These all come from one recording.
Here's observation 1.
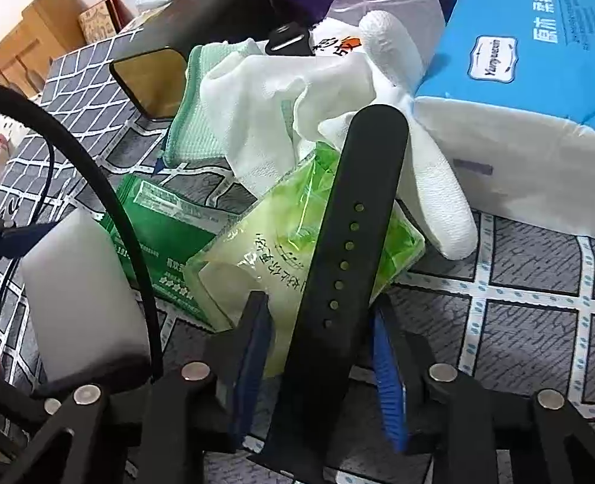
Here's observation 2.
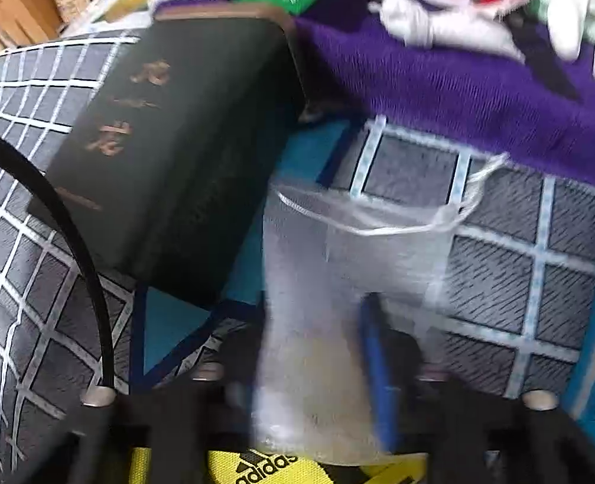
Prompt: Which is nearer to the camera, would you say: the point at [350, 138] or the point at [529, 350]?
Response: point at [529, 350]

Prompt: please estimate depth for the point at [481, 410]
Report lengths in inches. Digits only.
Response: 2.6

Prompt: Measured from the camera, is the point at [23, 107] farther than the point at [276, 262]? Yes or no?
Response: Yes.

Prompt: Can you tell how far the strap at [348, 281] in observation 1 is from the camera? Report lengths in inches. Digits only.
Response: 4.2

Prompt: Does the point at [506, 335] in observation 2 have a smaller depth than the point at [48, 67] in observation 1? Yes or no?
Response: Yes.

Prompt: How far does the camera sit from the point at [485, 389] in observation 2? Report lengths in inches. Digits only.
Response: 4.6

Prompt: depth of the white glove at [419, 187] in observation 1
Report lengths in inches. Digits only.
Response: 4.5

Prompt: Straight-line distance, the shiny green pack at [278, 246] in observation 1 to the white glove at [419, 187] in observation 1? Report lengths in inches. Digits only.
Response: 2.0

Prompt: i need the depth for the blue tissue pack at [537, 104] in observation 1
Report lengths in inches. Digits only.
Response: 3.4

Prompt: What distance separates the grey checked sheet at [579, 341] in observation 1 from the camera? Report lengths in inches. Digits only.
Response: 3.8

